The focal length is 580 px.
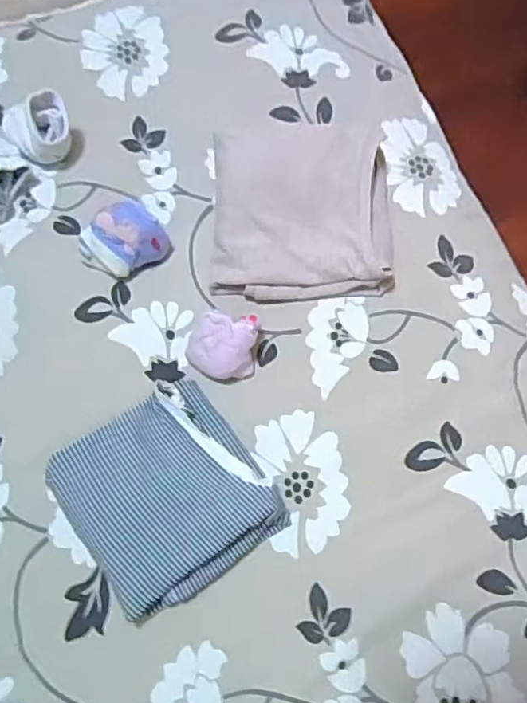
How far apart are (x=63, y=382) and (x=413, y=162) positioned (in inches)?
19.08

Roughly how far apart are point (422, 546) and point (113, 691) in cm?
32.8

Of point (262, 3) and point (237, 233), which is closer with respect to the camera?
point (237, 233)

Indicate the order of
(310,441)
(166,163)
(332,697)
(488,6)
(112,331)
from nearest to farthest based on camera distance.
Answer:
(332,697) → (310,441) → (112,331) → (166,163) → (488,6)

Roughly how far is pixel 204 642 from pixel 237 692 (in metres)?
0.056

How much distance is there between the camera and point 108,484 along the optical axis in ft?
1.835

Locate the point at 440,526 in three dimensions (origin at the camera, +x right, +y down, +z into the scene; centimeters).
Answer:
(18.0, 17.9, 55.8)

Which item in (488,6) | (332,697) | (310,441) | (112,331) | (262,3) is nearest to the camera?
(332,697)

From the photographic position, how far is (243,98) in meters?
0.793

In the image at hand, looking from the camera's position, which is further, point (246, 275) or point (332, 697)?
point (246, 275)

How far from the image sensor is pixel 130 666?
0.514 meters

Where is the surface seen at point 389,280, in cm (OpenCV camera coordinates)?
(14.1, -7.2, 65.9)

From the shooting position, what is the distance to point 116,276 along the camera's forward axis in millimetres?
688

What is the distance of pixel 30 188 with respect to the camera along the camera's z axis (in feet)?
2.453

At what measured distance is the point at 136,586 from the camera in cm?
52.4

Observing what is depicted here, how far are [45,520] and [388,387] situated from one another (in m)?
0.381

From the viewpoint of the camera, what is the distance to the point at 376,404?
24.19 inches

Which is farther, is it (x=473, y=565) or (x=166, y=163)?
(x=166, y=163)

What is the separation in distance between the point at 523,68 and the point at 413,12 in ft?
1.070

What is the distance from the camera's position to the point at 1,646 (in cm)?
53.3

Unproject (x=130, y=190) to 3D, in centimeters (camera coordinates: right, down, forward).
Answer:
(-15.5, -18.1, 74.8)

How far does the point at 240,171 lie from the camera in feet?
2.264

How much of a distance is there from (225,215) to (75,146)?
22.3 cm
